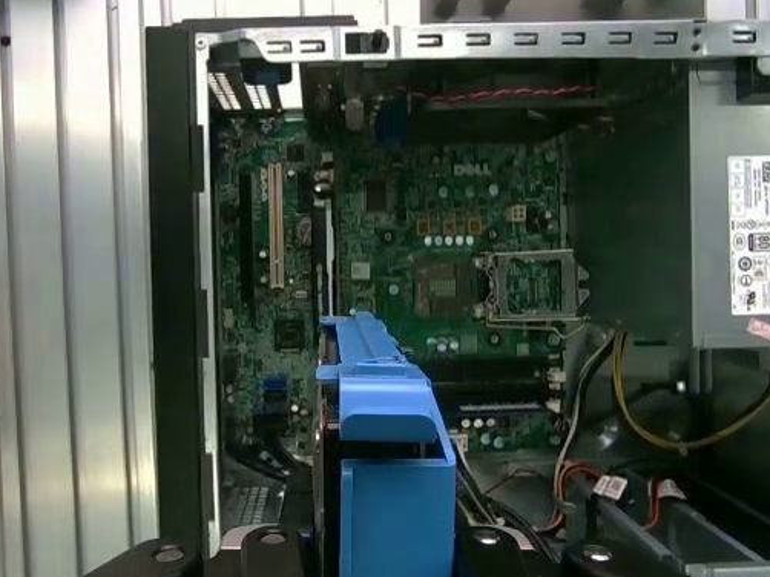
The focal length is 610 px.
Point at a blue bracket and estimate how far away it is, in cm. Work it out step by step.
Pixel: (396, 497)
Opposite edges: (341, 466), (452, 455)
Apparent size = √((452 - 341)² + (466 - 455)²) = 112 px
True size ≈ 2.1 cm
Depth = focal length × true size / apparent size = 610 × 2.1 / 112 = 11.4 cm
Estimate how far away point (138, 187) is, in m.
0.449
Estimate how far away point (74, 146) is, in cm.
44.9
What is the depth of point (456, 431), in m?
0.418
